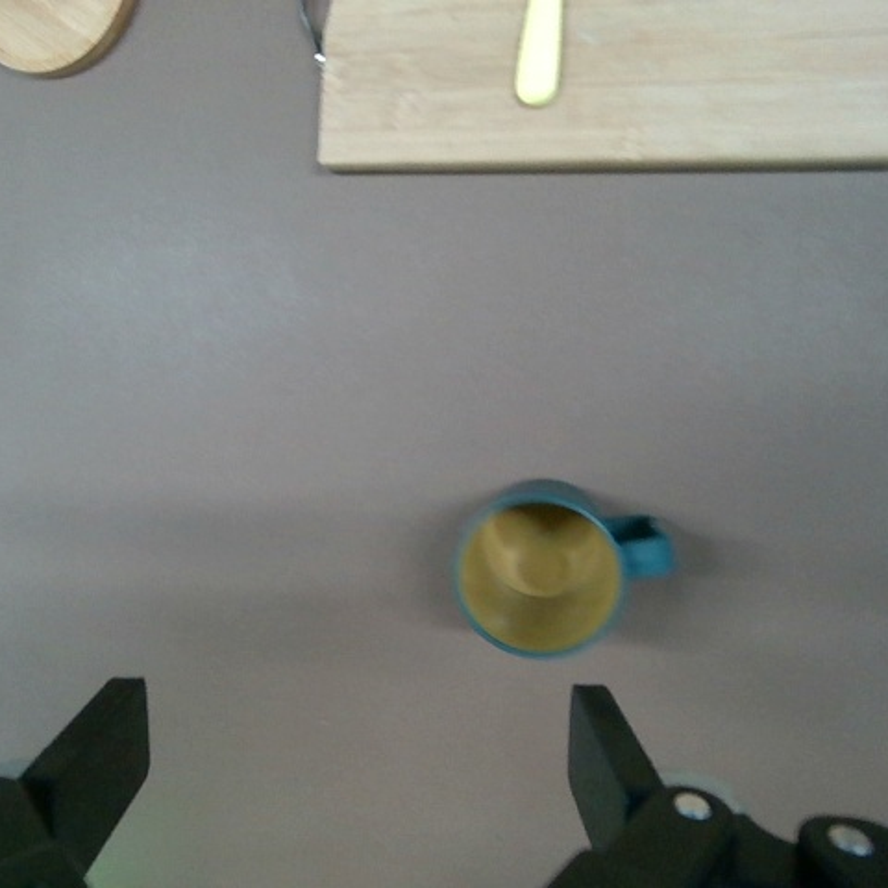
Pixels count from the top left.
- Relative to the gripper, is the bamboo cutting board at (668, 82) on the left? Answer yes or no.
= No
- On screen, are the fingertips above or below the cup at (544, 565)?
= Below
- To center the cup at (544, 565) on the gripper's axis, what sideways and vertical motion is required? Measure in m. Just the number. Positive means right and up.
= 0.095, -0.031
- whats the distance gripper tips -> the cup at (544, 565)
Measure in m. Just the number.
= 0.292
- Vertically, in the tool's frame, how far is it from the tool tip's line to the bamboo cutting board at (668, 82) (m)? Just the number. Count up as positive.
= 0.246
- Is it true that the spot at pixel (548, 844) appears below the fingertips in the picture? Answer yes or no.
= Yes
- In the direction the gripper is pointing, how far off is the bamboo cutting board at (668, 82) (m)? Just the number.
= 0.254
